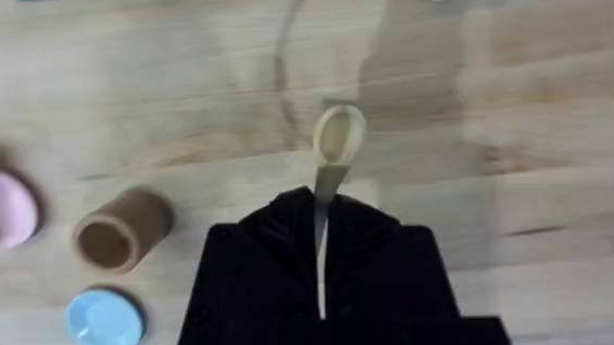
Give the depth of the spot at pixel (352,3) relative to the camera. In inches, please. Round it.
12

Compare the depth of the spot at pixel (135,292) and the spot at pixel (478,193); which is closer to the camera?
spot at pixel (478,193)

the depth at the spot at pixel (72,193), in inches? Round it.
15

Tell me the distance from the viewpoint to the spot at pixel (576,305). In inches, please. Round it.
15

